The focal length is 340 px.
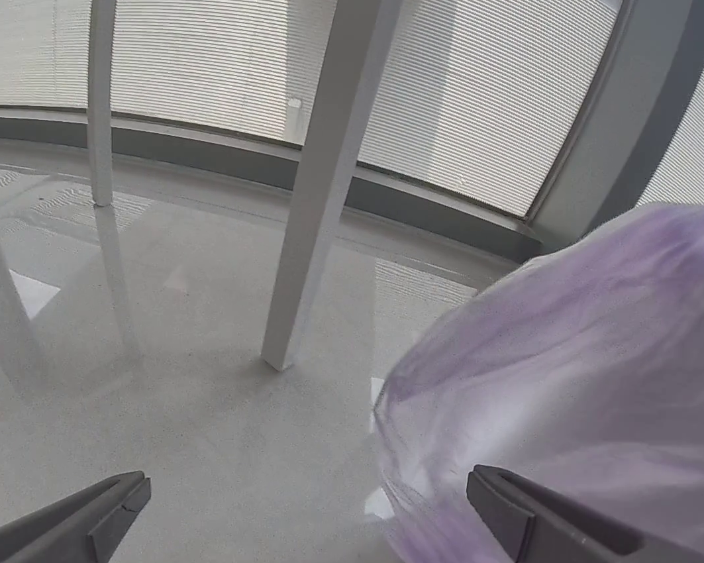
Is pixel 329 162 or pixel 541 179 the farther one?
pixel 541 179

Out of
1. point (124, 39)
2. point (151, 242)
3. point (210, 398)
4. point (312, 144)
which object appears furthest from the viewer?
point (124, 39)

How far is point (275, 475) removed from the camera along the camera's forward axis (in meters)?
0.216

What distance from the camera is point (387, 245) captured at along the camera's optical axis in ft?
1.790

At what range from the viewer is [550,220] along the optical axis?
0.596m

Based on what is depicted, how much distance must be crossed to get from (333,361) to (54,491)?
0.252 m

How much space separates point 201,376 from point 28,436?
0.145 meters

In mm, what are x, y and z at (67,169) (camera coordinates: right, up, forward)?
(-493, 212, 466)

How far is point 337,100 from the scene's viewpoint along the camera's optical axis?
169 millimetres

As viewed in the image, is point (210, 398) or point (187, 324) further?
point (187, 324)

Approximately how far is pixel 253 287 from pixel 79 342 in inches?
7.43

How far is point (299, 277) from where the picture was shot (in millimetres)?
230

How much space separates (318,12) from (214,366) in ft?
1.850

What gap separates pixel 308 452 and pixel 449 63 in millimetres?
605

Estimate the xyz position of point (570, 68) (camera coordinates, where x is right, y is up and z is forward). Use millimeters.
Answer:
(391, 372, 504)

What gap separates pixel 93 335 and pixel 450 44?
0.646 meters

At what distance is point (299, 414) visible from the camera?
263mm

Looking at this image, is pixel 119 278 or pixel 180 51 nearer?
pixel 119 278

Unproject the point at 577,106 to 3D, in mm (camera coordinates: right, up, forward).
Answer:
(417, 318, 540)

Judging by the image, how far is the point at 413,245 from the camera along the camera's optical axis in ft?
1.880

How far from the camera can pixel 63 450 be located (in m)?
0.168

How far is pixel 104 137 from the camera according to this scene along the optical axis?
1.172ft

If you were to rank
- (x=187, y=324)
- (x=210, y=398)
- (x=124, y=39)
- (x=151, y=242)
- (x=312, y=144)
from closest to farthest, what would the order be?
(x=312, y=144)
(x=210, y=398)
(x=187, y=324)
(x=151, y=242)
(x=124, y=39)
